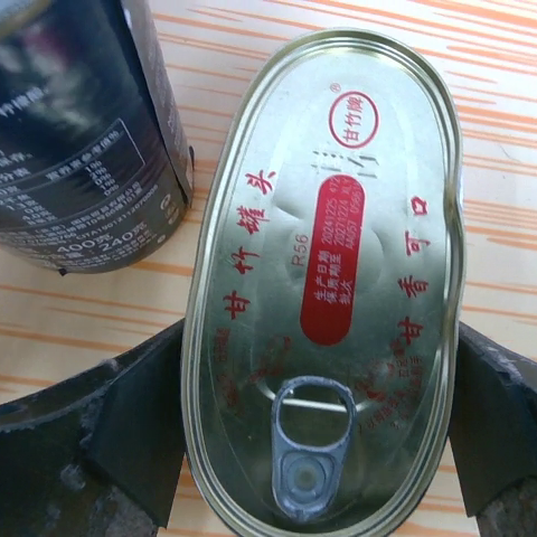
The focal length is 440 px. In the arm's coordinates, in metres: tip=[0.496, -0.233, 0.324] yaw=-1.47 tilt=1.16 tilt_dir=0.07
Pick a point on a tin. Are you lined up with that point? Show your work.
Tin: at (324, 304)
Where the gripper would land if lowered vertically: (316, 324)
Offset right in the image ≈ 0.000 m
Offset up in the image ≈ -0.001 m
Image right, in the arm's axes = (cos(yaw), sin(yaw)) = (cos(-1.47), sin(-1.47)) = (0.101, -0.995)
Image up, in the arm's axes = (-sin(yaw), cos(yaw)) = (0.995, 0.101)
Move = offset right * image right + offset up * image up = 0.000 * (0.101, -0.995) + (-0.001) * (0.995, 0.101) = (-0.001, 0.000) m
Goal = tip + move = (0.496, -0.233) + (-0.001, 0.000) = (0.495, -0.233) m
Length of the move = sqrt((-0.001)^2 + 0.000^2) = 0.001 m
Lined up (within 0.02 m)? 0.001 < 0.02, so yes
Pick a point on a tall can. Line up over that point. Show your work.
Tall can: at (76, 156)
Where the gripper would land if lowered vertically: (316, 324)
Offset right in the image ≈ -0.053 m
Offset up in the image ≈ 0.023 m
Image right, in the arm's axes = (cos(yaw), sin(yaw)) = (cos(-1.47), sin(-1.47)) = (0.101, -0.995)
Image up, in the arm's axes = (-sin(yaw), cos(yaw)) = (0.995, 0.101)
Move = offset right * image right + offset up * image up = -0.053 * (0.101, -0.995) + 0.023 * (0.995, 0.101) = (0.018, 0.055) m
Goal = tip + move = (0.496, -0.233) + (0.018, 0.055) = (0.514, -0.178) m
Length of the move = sqrt(0.018^2 + 0.055^2) = 0.058 m
Lined up to begin with (within 0.02 m)? 0.058 >= 0.02, so no
